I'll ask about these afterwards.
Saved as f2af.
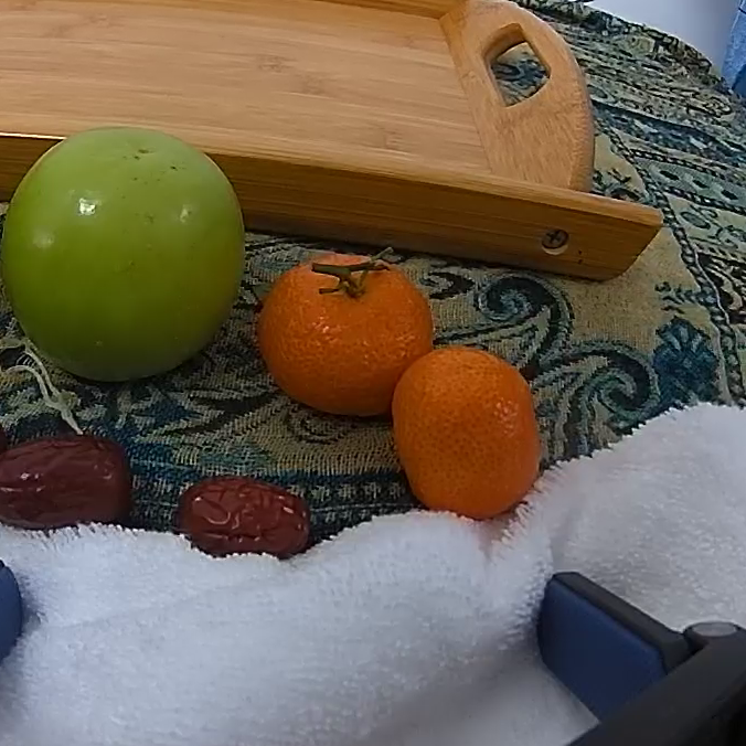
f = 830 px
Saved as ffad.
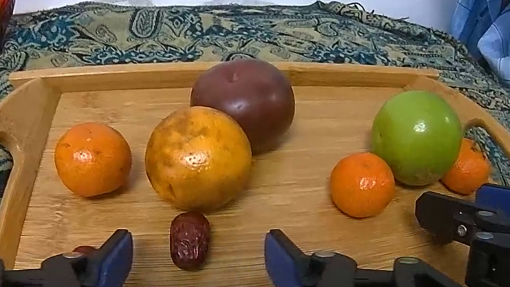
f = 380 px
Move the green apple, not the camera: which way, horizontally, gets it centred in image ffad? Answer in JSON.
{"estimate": "left"}
